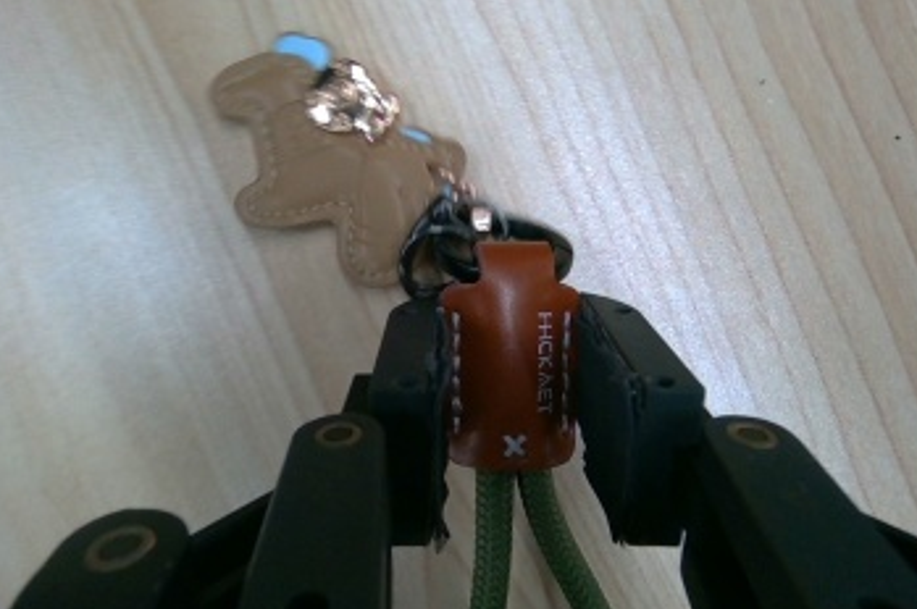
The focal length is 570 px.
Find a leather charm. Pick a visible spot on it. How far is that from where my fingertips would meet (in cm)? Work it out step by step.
Where the fingertips would meet: pixel (506, 342), depth ≈ 11.2 cm
Leather charm: pixel (511, 316), depth ≈ 8.3 cm
Forward = object depth − fingertip depth = 8.3 − 11.2 = -2.9 cm
Right of the fingertips ≈ -0.2 cm
Down from the fingertips ≈ -0.6 cm
Distance = √(forward² + right² + down²) = √((-2.9)² + (-0.2)² + (-0.6)²) = 3.0 cm
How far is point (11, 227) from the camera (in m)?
0.126
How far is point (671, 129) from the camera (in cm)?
12.3
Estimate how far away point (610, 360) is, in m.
0.076
